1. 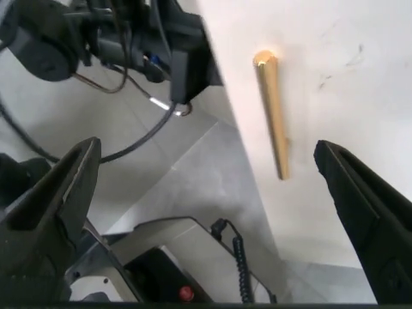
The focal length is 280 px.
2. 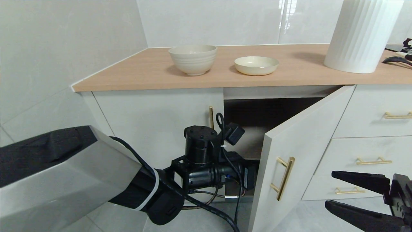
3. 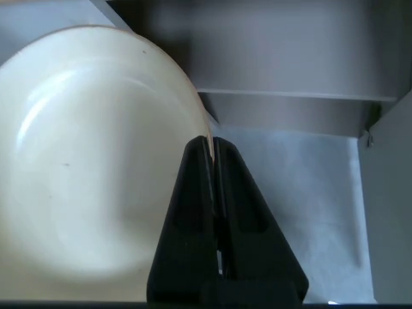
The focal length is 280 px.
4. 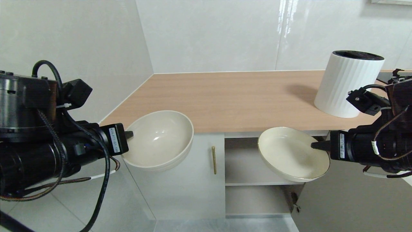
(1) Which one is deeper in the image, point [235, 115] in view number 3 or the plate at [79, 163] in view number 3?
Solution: point [235, 115] in view number 3
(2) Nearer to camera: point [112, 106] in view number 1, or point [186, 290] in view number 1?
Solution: point [186, 290] in view number 1
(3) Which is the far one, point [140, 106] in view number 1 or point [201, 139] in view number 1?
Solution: point [201, 139] in view number 1
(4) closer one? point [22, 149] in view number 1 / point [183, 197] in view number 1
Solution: point [22, 149] in view number 1
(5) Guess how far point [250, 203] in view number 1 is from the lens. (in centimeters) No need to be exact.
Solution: 87
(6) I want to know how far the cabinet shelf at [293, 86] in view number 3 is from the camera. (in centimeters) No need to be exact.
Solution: 53
